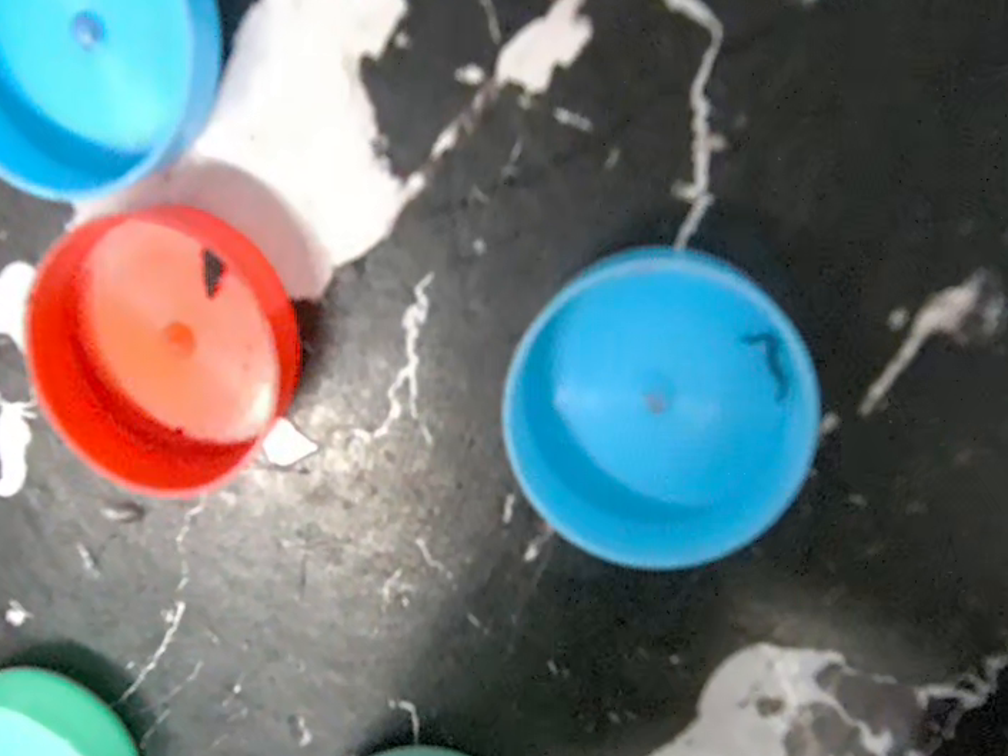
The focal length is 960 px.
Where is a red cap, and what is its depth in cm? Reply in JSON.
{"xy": [167, 349], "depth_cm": 9.7}
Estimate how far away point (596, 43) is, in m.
0.081
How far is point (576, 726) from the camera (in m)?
0.105
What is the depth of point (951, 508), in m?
0.088
